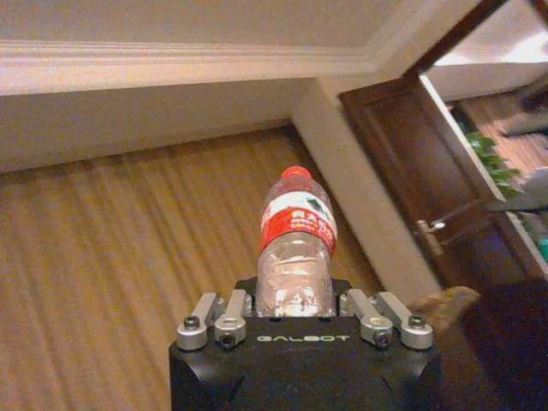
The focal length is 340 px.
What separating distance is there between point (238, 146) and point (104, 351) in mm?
1381

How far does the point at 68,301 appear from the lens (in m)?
1.424

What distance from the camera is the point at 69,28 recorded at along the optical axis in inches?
49.21

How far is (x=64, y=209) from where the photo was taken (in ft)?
5.195

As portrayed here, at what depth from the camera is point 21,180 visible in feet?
5.120

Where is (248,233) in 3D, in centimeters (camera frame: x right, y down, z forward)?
(-15.2, 13.9, 196.3)

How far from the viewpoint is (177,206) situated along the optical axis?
1829 millimetres

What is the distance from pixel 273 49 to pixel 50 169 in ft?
4.217

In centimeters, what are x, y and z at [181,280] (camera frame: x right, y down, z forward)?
(-45.9, 35.1, 166.2)

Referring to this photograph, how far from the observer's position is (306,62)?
1885 mm

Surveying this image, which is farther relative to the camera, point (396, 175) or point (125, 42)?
point (396, 175)

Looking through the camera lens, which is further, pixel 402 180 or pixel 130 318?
pixel 402 180

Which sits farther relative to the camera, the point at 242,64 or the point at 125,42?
the point at 242,64

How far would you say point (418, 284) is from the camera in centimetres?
179.7

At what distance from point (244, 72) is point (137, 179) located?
0.794 meters

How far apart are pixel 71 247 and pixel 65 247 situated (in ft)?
0.077

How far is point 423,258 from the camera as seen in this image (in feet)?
5.678

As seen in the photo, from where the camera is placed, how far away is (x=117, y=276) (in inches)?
60.66

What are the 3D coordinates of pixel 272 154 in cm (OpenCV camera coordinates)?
(-1.5, -37.2, 228.9)

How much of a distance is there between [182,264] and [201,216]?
0.983 ft

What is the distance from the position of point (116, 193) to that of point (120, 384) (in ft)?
2.934

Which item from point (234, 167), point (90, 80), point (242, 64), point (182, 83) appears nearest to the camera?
point (90, 80)

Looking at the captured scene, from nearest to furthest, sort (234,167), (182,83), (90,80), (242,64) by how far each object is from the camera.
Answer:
(90,80) < (182,83) < (242,64) < (234,167)
